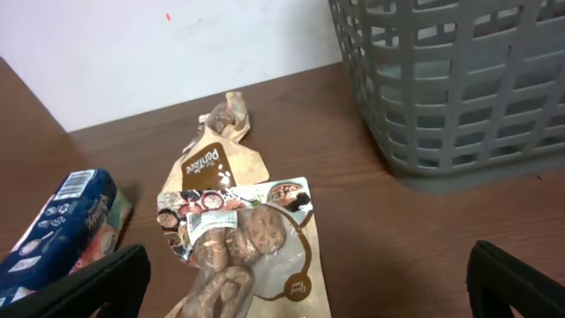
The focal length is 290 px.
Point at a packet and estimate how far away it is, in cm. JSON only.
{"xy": [244, 237], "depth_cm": 25.7}
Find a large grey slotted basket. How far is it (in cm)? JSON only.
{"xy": [454, 61], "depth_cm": 17.4}
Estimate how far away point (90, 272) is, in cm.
7.2
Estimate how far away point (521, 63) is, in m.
0.17
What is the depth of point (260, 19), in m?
0.55
